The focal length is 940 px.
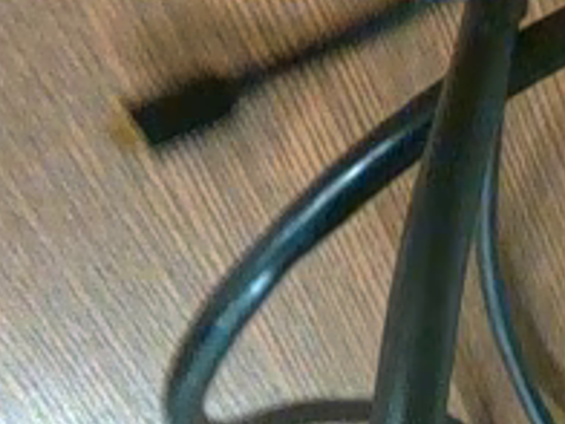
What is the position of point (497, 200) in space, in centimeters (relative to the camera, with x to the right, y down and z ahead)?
(5.4, -0.3, 22.9)

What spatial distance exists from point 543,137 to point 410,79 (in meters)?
0.037

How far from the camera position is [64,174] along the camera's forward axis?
22.2 cm

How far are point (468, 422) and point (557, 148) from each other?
0.077 meters

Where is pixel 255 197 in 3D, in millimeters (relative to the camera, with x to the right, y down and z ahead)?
(-6, -4, 226)

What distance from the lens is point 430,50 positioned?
0.709ft

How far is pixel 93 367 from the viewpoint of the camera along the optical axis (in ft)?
0.781

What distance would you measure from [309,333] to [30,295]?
67 millimetres

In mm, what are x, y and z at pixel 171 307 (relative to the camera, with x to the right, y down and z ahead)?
(-26, 23, 234)

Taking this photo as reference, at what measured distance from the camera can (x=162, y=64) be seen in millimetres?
215

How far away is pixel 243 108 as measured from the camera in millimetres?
219

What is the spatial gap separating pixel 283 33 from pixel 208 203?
4.4 centimetres

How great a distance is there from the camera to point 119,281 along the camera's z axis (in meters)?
0.231

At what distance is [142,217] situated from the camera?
0.742 ft

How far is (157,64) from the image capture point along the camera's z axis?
215 mm

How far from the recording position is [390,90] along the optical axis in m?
0.219
